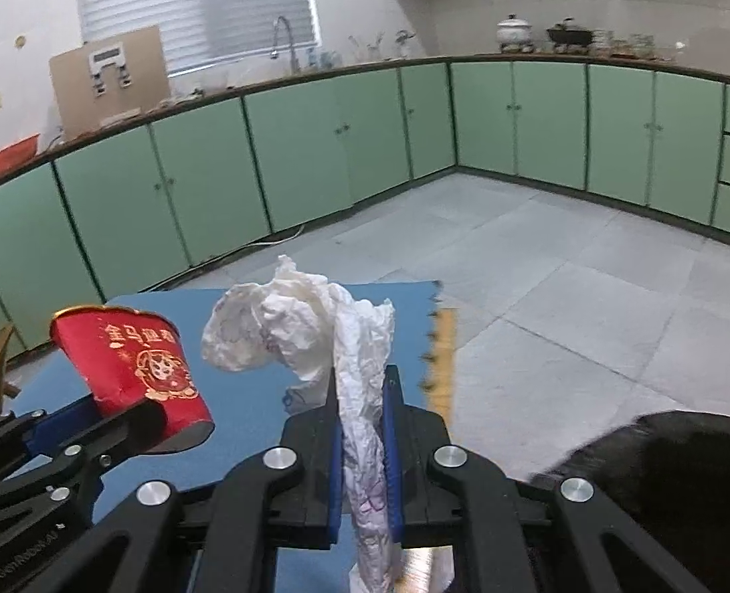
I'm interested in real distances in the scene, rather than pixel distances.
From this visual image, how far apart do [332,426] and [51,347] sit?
6.448 ft

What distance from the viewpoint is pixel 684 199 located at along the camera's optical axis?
4.896 ft

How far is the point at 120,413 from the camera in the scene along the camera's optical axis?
0.438 ft

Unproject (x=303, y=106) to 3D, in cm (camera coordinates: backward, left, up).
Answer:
(-180.9, 29.6, 91.0)

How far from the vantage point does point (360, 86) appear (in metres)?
1.955

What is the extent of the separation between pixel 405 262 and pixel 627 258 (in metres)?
0.946

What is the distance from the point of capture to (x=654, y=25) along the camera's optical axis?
1.503 metres

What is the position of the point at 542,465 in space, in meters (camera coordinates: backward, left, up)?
(-0.803, -0.395, -0.382)

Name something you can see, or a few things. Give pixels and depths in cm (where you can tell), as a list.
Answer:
- grey tiled floor (597, 299): 126.0 cm
- crumpled white tissue (322, 332): 13.2 cm
- black trash bag (724, 492)

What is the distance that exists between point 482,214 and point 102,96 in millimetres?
1928

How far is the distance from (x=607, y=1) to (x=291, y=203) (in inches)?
88.23

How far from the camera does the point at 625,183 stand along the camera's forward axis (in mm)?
1737

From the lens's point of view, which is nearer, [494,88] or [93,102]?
[93,102]

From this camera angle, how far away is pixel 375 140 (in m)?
2.146

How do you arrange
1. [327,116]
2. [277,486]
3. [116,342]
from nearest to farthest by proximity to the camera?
[277,486]
[116,342]
[327,116]

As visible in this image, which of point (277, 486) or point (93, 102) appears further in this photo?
point (93, 102)

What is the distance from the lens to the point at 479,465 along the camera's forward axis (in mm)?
76

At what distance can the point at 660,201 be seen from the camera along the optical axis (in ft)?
5.275
